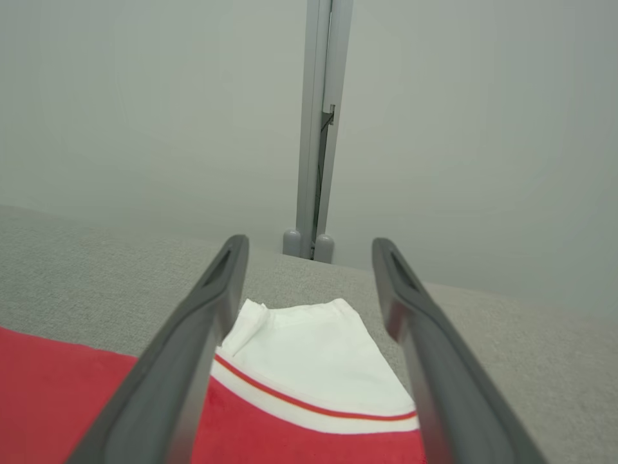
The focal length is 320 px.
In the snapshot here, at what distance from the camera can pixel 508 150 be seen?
1.639 feet

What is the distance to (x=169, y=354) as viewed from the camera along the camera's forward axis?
0.216 ft

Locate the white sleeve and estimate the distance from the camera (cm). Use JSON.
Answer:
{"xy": [316, 360], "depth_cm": 24.0}

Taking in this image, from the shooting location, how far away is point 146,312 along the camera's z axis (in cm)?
27.5

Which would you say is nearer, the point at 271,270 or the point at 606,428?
the point at 606,428

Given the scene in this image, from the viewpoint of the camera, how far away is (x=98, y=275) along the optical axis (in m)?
0.318

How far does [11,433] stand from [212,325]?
208 millimetres

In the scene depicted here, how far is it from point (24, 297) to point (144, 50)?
1.589 feet

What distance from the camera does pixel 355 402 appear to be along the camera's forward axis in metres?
0.210

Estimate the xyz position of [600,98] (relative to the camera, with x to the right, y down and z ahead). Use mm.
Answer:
(427, -195, 435)

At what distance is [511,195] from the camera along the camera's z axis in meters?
0.531

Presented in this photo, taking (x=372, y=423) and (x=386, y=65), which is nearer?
(x=372, y=423)

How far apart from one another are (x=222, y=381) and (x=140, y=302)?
129 millimetres

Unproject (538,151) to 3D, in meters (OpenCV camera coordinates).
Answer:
(0.367, -0.129, 0.489)

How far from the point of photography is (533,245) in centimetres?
56.0

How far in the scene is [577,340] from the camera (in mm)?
295

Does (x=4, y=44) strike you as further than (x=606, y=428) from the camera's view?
Yes

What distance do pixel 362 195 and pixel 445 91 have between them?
219 mm
